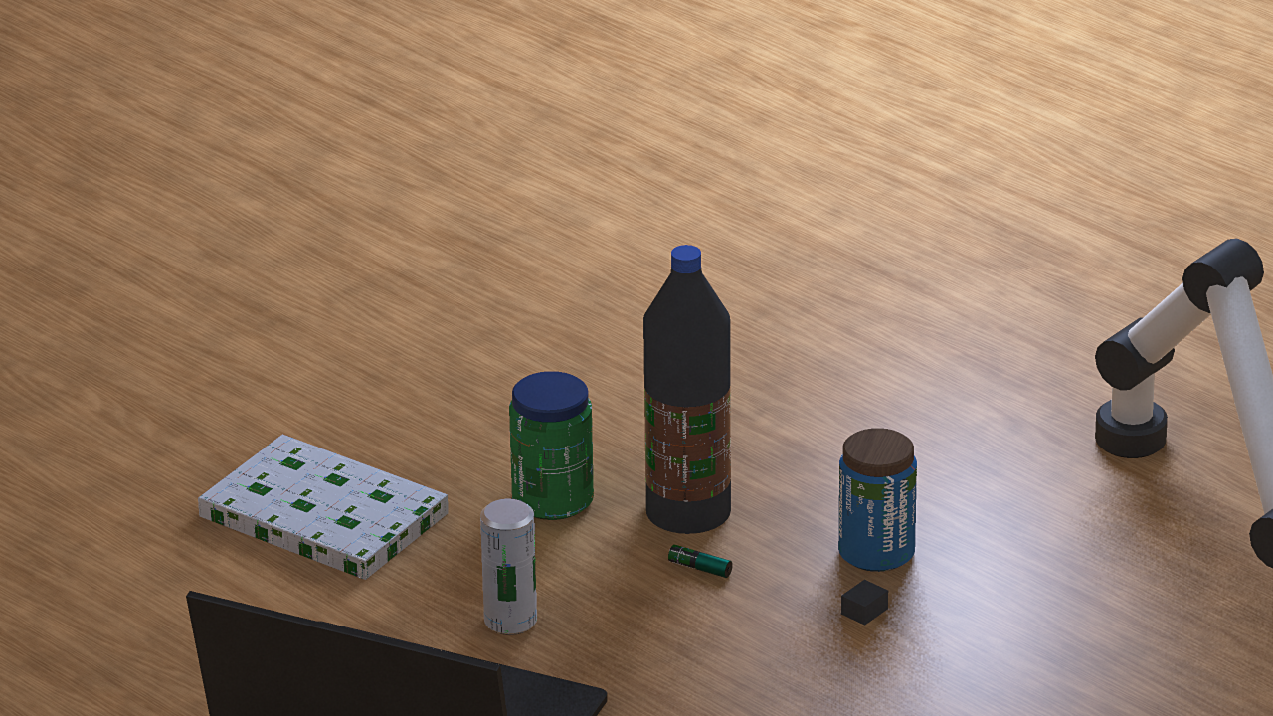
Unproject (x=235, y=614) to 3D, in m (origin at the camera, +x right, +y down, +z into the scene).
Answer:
(-0.376, 0.240, 4.576)

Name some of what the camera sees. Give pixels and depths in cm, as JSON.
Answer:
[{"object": "bottle", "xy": [687, 401], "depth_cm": 494.1}, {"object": "jar", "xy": [877, 499], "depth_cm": 491.0}]

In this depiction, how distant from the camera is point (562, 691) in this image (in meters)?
4.775

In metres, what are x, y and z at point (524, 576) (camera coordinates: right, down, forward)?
(-0.111, 0.216, 4.841)

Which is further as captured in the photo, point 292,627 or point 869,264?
point 869,264

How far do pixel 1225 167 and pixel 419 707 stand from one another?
1.511m

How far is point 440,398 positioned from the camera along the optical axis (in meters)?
5.253

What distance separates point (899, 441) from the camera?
4.931 metres

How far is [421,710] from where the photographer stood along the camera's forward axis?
456.0cm

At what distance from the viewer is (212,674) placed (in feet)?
15.256

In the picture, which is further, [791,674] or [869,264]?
[869,264]

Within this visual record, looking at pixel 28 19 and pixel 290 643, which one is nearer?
pixel 290 643

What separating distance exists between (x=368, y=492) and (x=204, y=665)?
0.457 meters

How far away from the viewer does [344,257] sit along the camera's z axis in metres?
5.507

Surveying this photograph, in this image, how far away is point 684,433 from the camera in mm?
4961

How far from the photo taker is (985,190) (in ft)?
18.425

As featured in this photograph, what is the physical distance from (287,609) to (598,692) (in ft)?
1.165

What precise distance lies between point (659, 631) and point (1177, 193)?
3.437 ft
